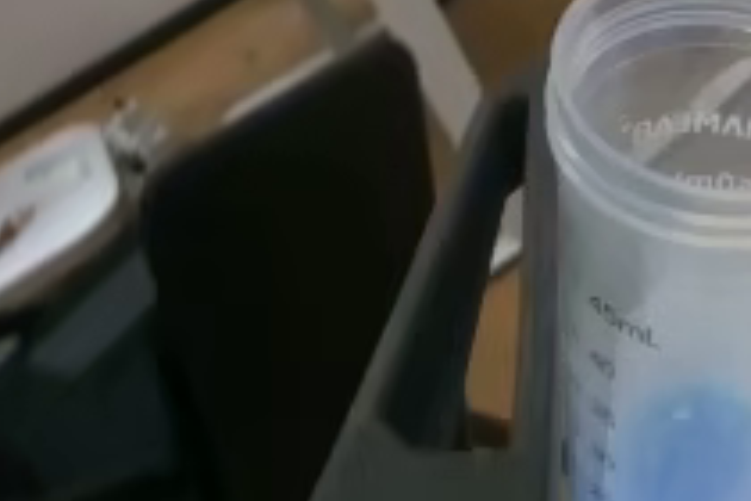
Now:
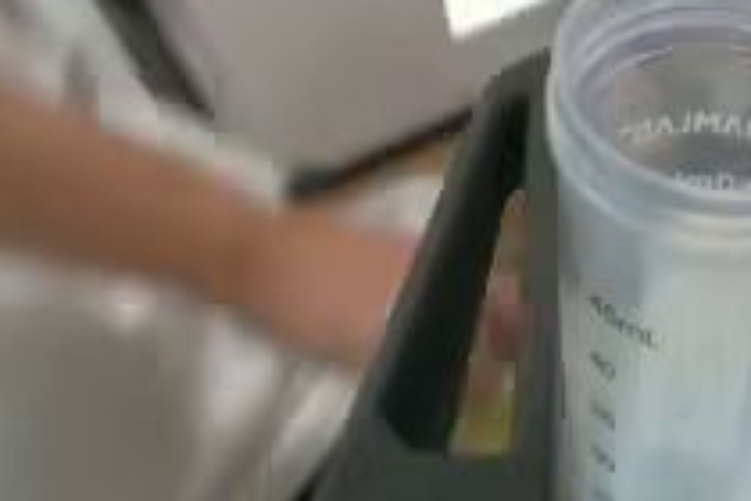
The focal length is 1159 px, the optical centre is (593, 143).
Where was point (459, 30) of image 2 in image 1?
out of view
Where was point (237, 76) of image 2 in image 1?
out of view
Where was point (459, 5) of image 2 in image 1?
out of view
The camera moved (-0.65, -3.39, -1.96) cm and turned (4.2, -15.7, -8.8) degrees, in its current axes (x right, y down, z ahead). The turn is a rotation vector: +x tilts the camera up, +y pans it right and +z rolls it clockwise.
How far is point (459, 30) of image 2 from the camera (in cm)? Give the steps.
Match in image 1: out of view, so can't triangulate
Depth by eye ~ 134.0 cm
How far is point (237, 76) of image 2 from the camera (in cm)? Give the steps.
Match in image 1: out of view, so can't triangulate
Depth by eye ~ 303.7 cm
